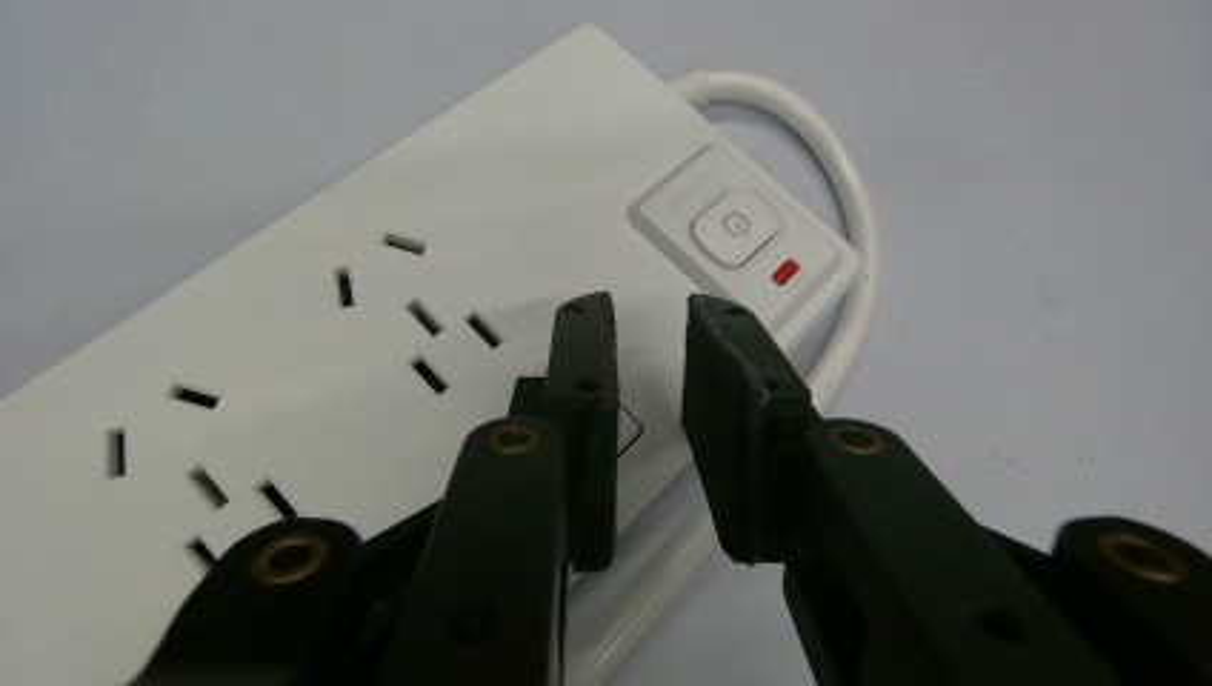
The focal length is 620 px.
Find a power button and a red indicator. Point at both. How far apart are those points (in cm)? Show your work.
Power button: pixel (733, 230), depth ≈ 12.6 cm
Red indicator: pixel (790, 270), depth ≈ 12.5 cm
Difference in the image plane ≈ 1.4 cm
Depth difference = 12.6 - 12.5 = 0.1 cm
Straight-line distance = √(difference in the image plane² + depth difference²) = √(1.4² + 0.1²) = 1.4 cm
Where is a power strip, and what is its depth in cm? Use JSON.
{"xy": [284, 395], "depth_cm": 10.5}
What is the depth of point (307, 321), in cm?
11.1
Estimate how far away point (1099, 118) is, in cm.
19.0
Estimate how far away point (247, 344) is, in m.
0.108
